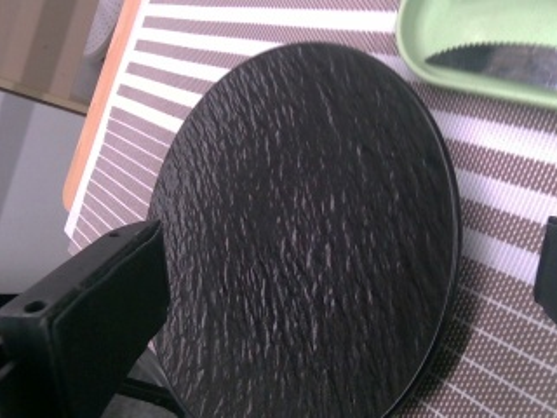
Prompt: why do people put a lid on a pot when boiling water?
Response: The lid traps heat so the water boils faster.

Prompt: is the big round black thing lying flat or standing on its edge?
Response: It's lying flat on the striped mat.

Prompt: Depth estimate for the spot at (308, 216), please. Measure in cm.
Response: 19.6 cm

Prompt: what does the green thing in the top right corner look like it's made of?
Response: It looks like smooth molded plastic.

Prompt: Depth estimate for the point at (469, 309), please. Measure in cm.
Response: 14.6 cm

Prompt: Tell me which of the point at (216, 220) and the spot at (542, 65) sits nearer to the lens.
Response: The spot at (542, 65)

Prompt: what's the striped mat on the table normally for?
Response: protecting the table under dishes

